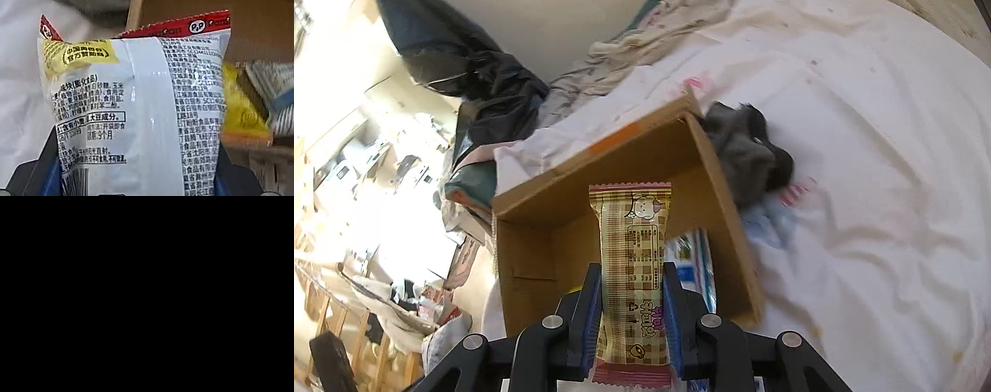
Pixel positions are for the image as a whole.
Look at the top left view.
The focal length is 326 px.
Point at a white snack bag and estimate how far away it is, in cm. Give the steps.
Position in the image: (137, 129)
Endpoints: (58, 149), (218, 149)
Size in the image = 218 - 58 = 160 px
Real size ≈ 4.9 cm
Depth = focal length × real size / size in the image = 326 × 4.9 / 160 = 10.0 cm
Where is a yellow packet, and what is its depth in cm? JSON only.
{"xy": [243, 113], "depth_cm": 24.6}
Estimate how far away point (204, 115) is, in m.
0.10
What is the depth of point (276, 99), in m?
0.30
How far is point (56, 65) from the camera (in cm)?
10.5
